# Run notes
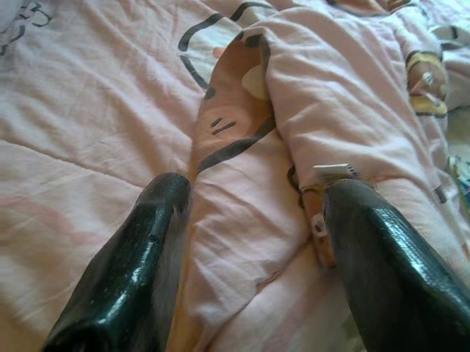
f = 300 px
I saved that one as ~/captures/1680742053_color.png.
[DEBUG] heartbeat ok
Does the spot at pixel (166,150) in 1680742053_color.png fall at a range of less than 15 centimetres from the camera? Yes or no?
No

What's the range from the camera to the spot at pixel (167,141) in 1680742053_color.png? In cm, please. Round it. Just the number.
23

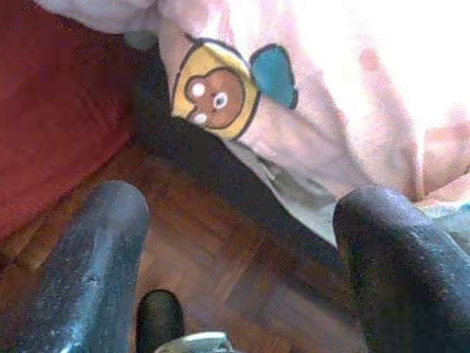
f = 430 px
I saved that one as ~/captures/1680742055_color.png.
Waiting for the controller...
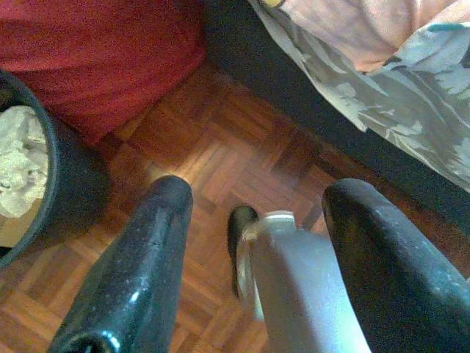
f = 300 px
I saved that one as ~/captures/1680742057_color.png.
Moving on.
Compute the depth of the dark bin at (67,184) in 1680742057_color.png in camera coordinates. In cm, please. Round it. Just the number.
40

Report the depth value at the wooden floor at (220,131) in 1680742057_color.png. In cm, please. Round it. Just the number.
66

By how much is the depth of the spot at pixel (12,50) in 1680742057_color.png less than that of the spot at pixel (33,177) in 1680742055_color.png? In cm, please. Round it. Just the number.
16

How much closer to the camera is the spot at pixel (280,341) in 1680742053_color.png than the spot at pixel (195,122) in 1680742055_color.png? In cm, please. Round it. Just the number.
18

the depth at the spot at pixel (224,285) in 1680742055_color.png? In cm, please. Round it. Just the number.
66

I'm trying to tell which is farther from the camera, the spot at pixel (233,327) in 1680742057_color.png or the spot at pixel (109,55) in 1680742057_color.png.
spot at pixel (233,327) in 1680742057_color.png

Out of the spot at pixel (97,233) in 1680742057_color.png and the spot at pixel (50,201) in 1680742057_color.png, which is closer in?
spot at pixel (50,201) in 1680742057_color.png

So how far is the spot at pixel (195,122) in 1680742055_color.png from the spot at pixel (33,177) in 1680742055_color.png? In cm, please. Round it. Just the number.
28

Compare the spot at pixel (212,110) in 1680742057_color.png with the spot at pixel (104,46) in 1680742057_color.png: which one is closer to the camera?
spot at pixel (104,46) in 1680742057_color.png

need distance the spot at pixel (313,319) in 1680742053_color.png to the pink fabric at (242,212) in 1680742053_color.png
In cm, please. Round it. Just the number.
7

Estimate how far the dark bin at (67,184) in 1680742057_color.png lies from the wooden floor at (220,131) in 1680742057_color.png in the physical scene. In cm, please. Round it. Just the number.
35

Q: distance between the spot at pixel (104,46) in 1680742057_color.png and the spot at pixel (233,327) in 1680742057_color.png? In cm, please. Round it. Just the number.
58

